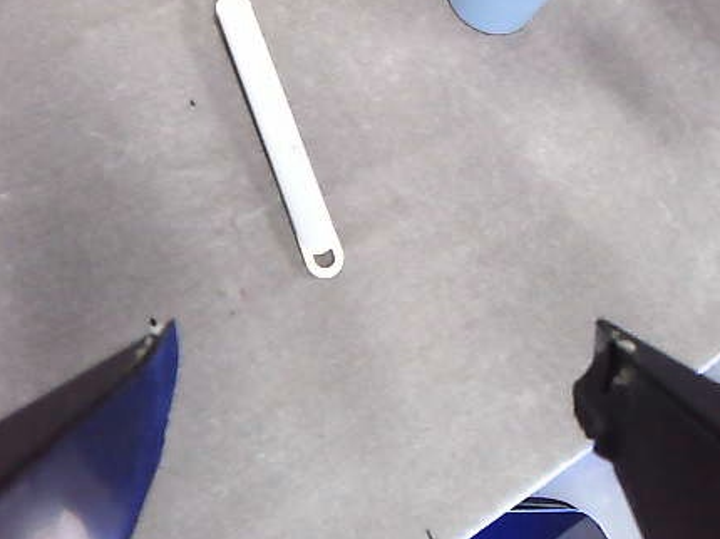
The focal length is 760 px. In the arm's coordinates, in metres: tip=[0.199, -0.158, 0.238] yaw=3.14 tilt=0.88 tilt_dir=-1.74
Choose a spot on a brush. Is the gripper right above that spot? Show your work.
Brush: pixel (241, 27)
Spot straight below the gripper: (283, 512)
Gap right in the image: about -0.040 m
Gap up in the image: about 0.238 m
Image right, in the arm's axes = (cos(yaw), sin(yaw)) = (cos(3.14), sin(3.14)) = (-1.000, 0.002)
Image up, in the arm's axes = (-sin(yaw), cos(yaw)) = (-0.002, -1.000)
Move = gap right * image right + gap up * image up = -0.040 * (-1.000, 0.002) + 0.238 * (-0.002, -1.000) = (0.040, -0.238) m
Goal = tip + move = (0.199, -0.158) + (0.040, -0.238) = (0.239, -0.396) m
Length of the move = sqrt(0.040^2 + (-0.238)^2) = 0.241 m
Lined up (within 0.02 m)? 0.241 >= 0.02, so no
